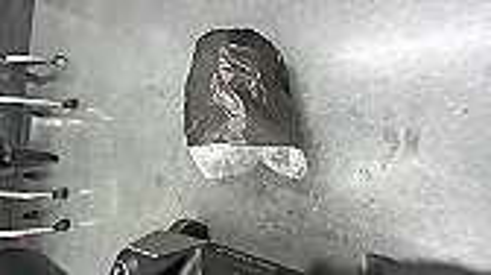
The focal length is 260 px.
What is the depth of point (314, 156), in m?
0.659
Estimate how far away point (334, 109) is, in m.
0.640
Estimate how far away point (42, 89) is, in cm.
189.6
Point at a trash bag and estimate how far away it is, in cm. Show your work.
Position in the image: (241, 121)
Opposite edges: (245, 30), (245, 168)
Size in pixels = 168 − 30 = 138 px
Actual size ≈ 31.3 cm
Distance from the camera = focal length × actual size / size in pixels = 260 × 31.3 / 138 = 59.0 cm
